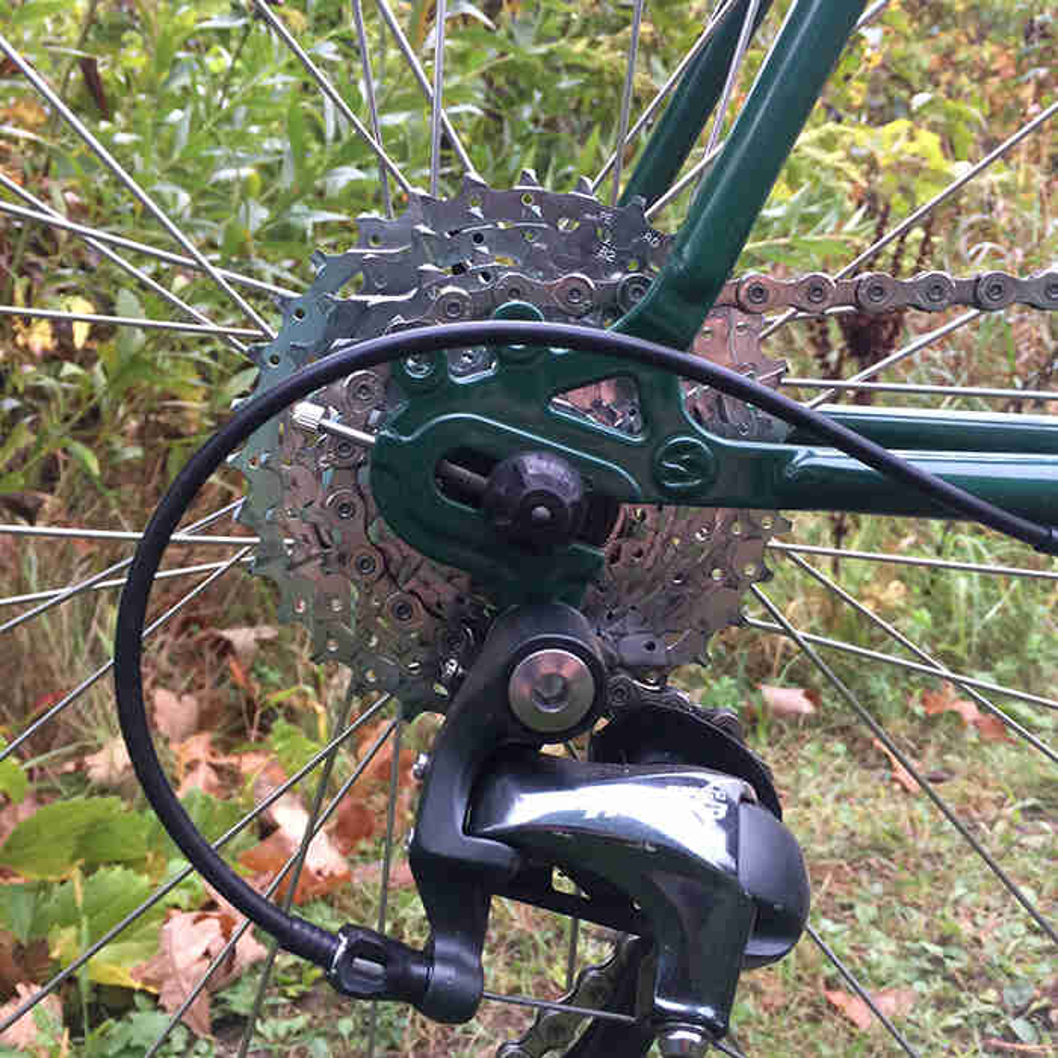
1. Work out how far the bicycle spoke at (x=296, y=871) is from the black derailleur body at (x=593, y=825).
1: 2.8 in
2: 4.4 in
2
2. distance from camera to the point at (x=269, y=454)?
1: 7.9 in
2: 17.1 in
2
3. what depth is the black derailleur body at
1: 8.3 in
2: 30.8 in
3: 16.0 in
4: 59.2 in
3
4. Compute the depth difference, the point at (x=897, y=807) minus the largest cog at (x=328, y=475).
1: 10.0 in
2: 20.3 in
1
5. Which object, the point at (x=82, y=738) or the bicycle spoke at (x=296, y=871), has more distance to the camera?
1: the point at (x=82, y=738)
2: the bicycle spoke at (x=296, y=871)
1
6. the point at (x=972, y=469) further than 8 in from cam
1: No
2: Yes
2
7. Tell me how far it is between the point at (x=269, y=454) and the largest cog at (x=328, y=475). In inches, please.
0.5 in
